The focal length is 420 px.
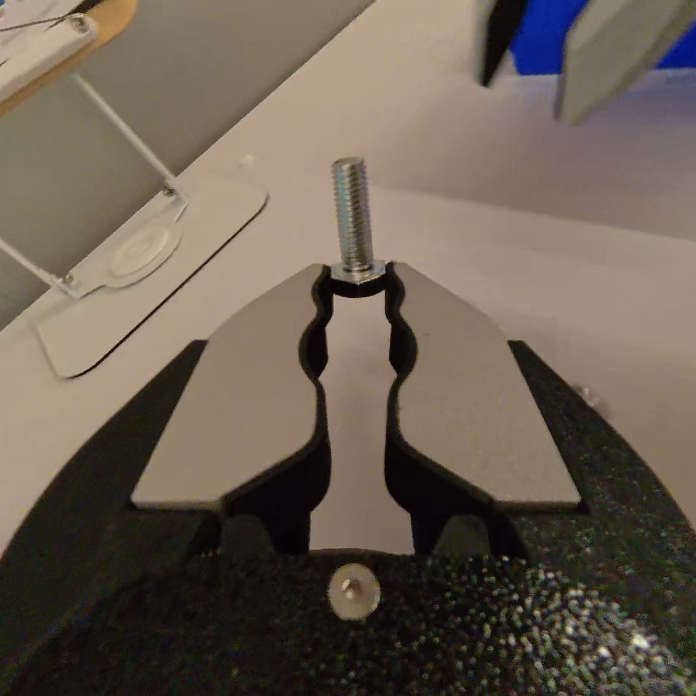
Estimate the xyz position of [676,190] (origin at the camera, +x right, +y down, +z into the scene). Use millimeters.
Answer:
(165, -80, 200)

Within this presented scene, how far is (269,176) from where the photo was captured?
386 millimetres

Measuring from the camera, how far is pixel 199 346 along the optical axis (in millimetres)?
95

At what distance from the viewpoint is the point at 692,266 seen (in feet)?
0.583

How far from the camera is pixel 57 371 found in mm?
330

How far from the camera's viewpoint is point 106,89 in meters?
0.416

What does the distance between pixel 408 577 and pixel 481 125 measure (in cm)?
32.6

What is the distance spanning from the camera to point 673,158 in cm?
21.2

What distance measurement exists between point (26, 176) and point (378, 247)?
1.219 ft

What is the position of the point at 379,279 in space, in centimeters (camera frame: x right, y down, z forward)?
(0.9, -2.0, 11.8)

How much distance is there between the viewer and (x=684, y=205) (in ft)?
0.639

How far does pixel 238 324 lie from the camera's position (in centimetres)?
10.2

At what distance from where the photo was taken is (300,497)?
7.5 cm

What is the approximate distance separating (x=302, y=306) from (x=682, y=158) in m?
0.232

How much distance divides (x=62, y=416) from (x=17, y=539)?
28.3 centimetres

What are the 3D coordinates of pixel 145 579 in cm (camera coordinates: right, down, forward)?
(-2.6, 2.9, 5.9)
